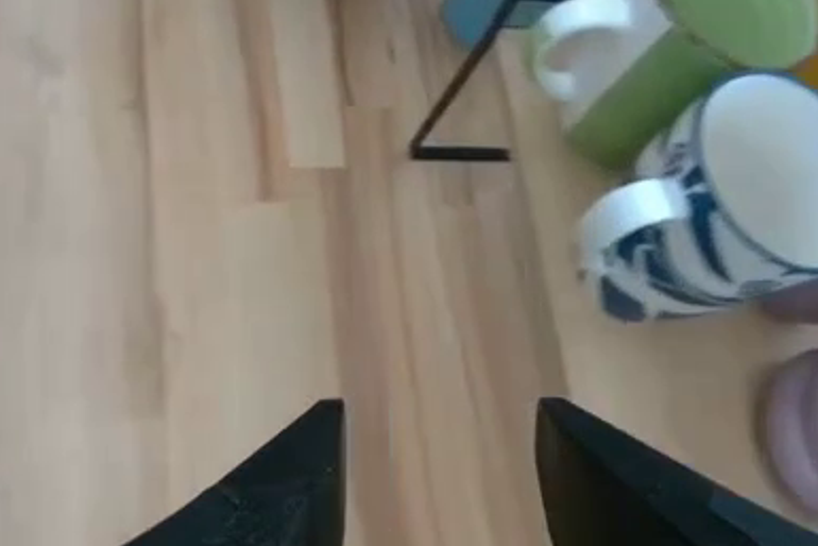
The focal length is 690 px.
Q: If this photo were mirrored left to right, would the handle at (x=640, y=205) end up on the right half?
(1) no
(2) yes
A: 1
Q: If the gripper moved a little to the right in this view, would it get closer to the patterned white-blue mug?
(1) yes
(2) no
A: 1
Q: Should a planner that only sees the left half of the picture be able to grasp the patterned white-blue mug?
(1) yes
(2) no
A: 2
